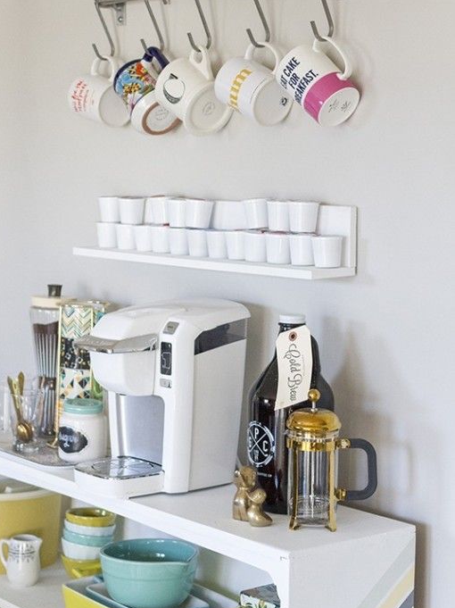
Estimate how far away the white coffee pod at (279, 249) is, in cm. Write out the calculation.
Opposite edges: (277, 233), (277, 264)
Real span: about 5.4 cm
Apparent span = 264 - 233 = 31 px
Focal length: about 1080 px
Depth = focal length * real span / apparent span = 1080 * 5.4 / 31 = 188.1 cm
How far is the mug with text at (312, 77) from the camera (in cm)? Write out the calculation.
Opposite edges: (293, 48), (350, 117)
Real span: about 14.7 cm
Apparent span = sqrt((350 - 293)^2 + (117 - 48)^2) = 89 px
Depth = focal length * real span / apparent span = 1080 * 14.7 / 89 = 178.4 cm
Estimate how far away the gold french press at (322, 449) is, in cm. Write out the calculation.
Opposite edges: (315, 389), (318, 526)
Real span: about 21.6 cm
Apparent span = sqrt((318 - 315)^2 + (526 - 389)^2) = 137 px
Depth = focal length * real span / apparent span = 1080 * 21.6 / 137 = 170.3 cm
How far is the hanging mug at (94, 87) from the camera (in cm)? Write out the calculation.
Opposite edges: (109, 56), (109, 127)
Real span: about 14.7 cm
Apparent span = 127 - 56 = 71 px
Depth = focal length * real span / apparent span = 1080 * 14.7 / 71 = 223.6 cm
